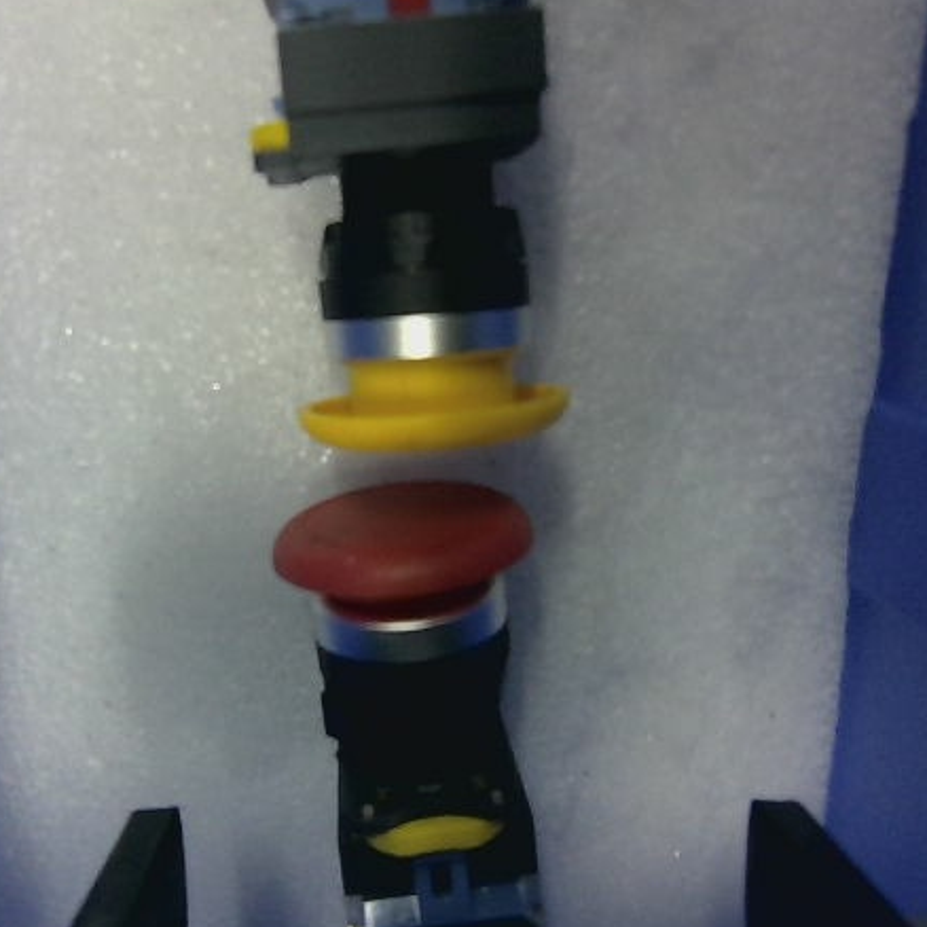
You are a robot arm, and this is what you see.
Expressed in the hand's own frame, the displacement to the yellow button at column 434, row 411 is 0.5 centimetres to the left, 7.0 centimetres up and 2.2 centimetres back.
In the left-right direction, the red button at column 405, row 549 is displaced from the claw by 0.9 centimetres to the left.
The TCP, moving up or down in the tool frame to center on the red button at column 405, row 549, needs to go 5.1 centimetres up.
